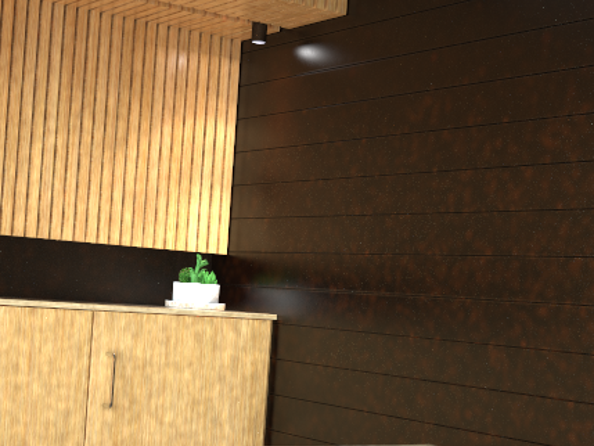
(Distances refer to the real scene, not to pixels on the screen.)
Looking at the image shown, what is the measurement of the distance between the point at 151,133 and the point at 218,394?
1722mm

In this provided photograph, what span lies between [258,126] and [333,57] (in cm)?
84

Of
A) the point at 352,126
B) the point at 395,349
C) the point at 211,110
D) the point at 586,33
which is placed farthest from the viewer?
the point at 211,110

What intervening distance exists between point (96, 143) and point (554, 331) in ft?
10.5

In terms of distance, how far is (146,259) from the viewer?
801cm

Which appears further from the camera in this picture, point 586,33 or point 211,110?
point 211,110

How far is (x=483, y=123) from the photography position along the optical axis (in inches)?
247

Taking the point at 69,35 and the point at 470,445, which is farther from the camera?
the point at 69,35

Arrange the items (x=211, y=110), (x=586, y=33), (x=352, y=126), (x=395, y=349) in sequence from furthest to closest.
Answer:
(x=211, y=110), (x=352, y=126), (x=395, y=349), (x=586, y=33)

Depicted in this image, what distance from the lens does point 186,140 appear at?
313 inches

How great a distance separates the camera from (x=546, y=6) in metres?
6.00

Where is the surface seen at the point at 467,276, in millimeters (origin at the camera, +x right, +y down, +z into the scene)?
(863, 273, 6267)

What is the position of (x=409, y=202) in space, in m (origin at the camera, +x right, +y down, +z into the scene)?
(0.60, -0.11, 6.69)

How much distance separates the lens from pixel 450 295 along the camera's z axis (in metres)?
6.35

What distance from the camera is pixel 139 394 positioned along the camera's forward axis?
706cm

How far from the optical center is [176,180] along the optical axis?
7.91 m

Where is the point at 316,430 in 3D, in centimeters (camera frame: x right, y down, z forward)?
(11, 122, 717)

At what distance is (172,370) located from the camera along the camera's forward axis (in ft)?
23.6

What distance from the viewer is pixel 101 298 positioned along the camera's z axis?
7.82 metres

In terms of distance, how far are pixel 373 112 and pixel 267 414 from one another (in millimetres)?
2000

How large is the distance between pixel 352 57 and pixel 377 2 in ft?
1.16

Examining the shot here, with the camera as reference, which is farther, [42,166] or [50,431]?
[42,166]

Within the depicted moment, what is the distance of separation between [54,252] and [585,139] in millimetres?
3465
